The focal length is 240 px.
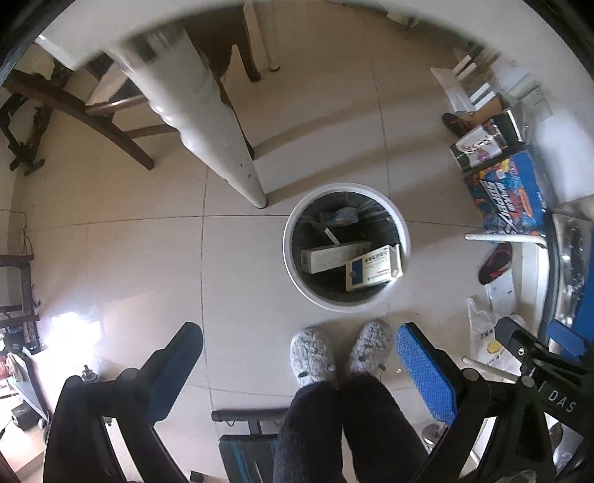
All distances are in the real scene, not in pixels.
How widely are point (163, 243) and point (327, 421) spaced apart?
0.72m

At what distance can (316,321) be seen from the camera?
0.69 meters

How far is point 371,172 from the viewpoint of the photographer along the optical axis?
2.379 feet

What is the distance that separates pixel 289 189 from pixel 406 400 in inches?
34.08

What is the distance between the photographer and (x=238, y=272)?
70.0cm

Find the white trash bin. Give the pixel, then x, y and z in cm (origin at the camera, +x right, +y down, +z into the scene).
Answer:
(401, 226), at (20.7, -3.1, 43.5)

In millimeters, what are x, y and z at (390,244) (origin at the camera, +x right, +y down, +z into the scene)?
(205, 4, 492)

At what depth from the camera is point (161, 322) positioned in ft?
2.25

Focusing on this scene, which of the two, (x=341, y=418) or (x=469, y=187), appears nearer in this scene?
(x=341, y=418)

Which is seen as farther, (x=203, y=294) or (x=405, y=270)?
(x=203, y=294)

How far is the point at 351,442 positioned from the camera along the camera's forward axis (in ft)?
1.20

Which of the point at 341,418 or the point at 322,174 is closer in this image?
the point at 341,418

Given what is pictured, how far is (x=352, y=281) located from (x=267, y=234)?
12.42 inches

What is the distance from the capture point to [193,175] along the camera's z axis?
72.6 cm

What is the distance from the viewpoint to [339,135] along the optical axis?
735mm

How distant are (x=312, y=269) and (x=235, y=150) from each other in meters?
0.28

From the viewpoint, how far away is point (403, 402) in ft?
2.17

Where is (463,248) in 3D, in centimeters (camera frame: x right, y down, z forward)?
(60.8, 1.4, 70.6)
